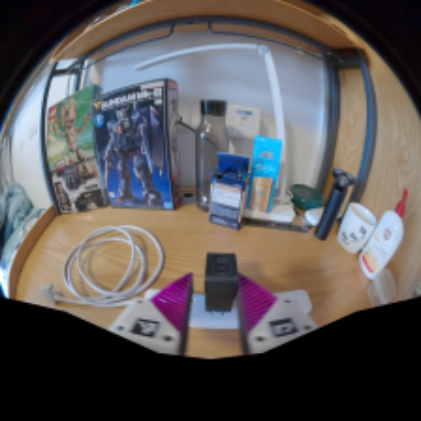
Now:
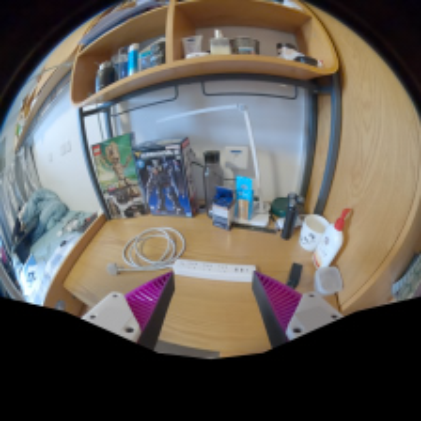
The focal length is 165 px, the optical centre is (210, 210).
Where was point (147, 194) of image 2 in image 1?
[105, 172]
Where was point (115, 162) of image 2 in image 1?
[69, 126]
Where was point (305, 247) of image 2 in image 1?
[348, 248]
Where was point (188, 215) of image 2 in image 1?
[168, 206]
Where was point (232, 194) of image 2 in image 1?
[247, 166]
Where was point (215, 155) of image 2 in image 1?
[219, 103]
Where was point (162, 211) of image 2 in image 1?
[126, 200]
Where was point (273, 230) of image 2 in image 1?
[300, 227]
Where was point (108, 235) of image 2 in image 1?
[52, 237]
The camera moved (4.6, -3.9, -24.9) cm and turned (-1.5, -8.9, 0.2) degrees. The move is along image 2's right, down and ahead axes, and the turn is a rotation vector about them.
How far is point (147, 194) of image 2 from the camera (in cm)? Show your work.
Same point in image 1: (105, 172)
Lens distortion: too large to triangulate
Estimated depth ~ 61.5 cm
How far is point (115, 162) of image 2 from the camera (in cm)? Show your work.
Same point in image 1: (69, 126)
Lens distortion: too large to triangulate
Estimated depth ~ 55.4 cm
